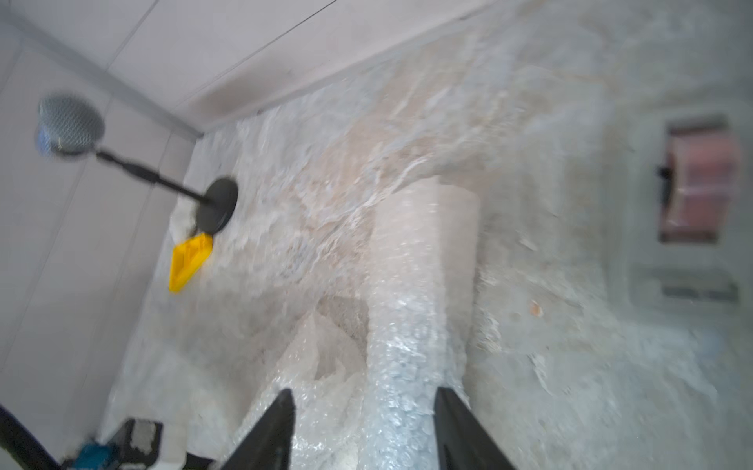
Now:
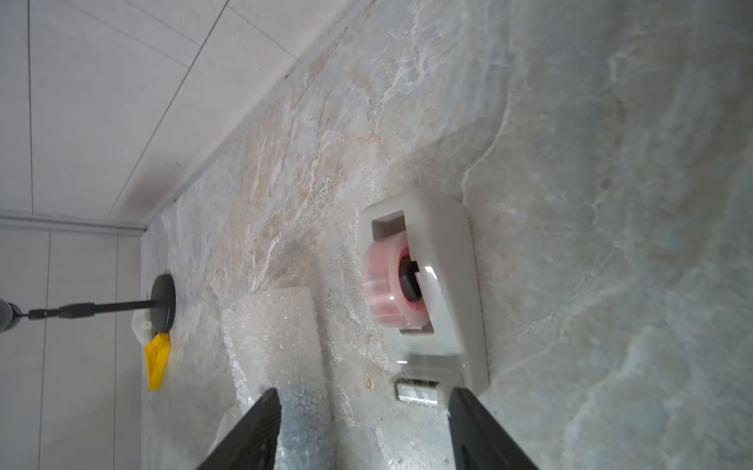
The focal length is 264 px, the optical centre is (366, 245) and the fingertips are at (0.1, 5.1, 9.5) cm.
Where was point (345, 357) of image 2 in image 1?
[503, 281]
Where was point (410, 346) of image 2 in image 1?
[659, 259]
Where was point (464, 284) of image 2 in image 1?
out of view
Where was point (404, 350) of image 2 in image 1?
[643, 265]
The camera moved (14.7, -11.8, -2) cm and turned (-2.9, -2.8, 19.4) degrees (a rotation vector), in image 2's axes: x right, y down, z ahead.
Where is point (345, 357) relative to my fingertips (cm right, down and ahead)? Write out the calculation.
Same point in image 1: (503, 281)
Lens distortion: small
Corrected for the turn = (503, 281) rotated by (2.9, 2.8, -19.4) degrees = (522, 218)
Parallax in x = 522 − 345 = 177 px
Pixels from centre = 522 − 366 = 156 px
Depth = (focal length × move right − pixels from centre × move ahead) ÷ parallax = (264 × 14.7 − 156 × (-2)) ÷ 177 = (3880.8 − (-312)) ÷ 177 = 4192.8 ÷ 177 = 23.7 cm
Right of the camera ≈ -1.8 cm
Down from the camera ≈ 9.3 cm
From the fingertips = (right, down, depth) − fingertips = (-1.8, 9.3, 23.7) − (0.1, 5.1, 9.5) = (-1.9, 4.2, 14.2) cm
Between the fingers? no
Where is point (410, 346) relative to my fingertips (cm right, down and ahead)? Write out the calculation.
Same point in image 1: (659, 259)
Lens distortion: small
Corrected for the turn = (659, 259) rotated by (2.9, 2.8, -19.4) degrees = (677, 139)
Parallax in x = 677 − 410 = 267 px
Pixels from centre = 677 − 366 = 311 px
Depth = (focal length × move right − pixels from centre × move ahead) ÷ parallax = (264 × 14.7 − 311 × (-2)) ÷ 267 = (3880.8 − (-622)) ÷ 267 = 4502.8 ÷ 267 = 16.9 cm
Right of the camera ≈ 2.8 cm
Down from the camera ≈ 6.0 cm
From the fingertips = (right, down, depth) − fingertips = (2.8, 6.0, 16.9) − (0.1, 5.1, 9.5) = (2.7, 0.9, 7.4) cm
Between the fingers? no
